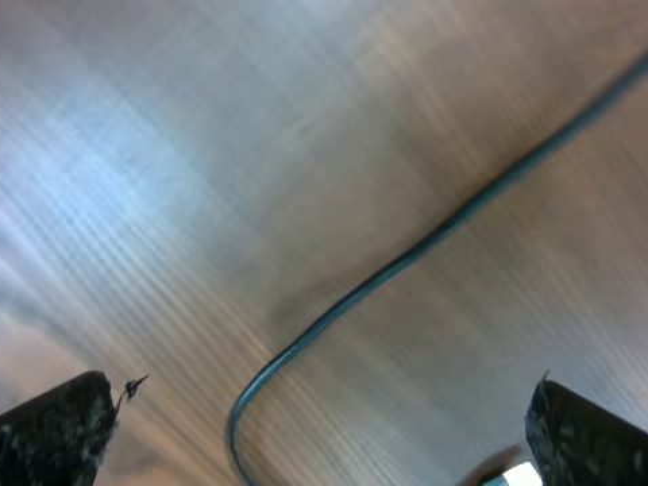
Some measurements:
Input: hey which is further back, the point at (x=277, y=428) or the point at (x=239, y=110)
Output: I think the point at (x=277, y=428).
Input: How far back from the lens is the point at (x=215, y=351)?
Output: It's 22.8 cm away.
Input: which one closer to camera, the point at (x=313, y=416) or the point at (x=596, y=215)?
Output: The point at (x=596, y=215) is the nearer one.
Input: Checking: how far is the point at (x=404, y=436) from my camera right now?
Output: Estimated at 23.1 cm.
